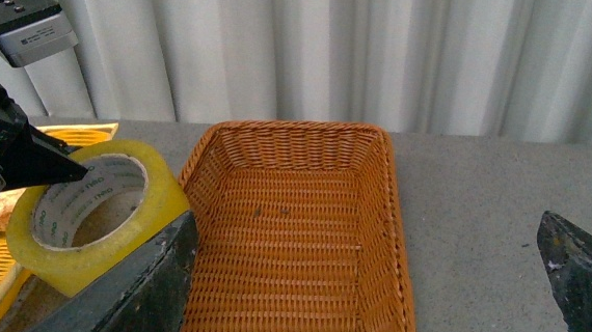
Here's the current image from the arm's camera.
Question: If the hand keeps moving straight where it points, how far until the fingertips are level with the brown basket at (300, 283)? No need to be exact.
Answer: 8 inches

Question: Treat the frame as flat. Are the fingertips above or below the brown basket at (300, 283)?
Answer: Above

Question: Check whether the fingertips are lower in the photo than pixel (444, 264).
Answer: No

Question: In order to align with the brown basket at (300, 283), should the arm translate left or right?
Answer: Left

